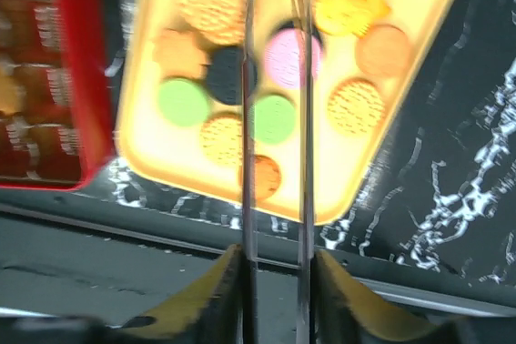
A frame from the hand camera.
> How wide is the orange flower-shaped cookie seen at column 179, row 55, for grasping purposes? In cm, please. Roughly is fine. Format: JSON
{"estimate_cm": 4}
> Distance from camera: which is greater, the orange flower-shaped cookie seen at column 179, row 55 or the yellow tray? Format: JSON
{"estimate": "yellow tray"}
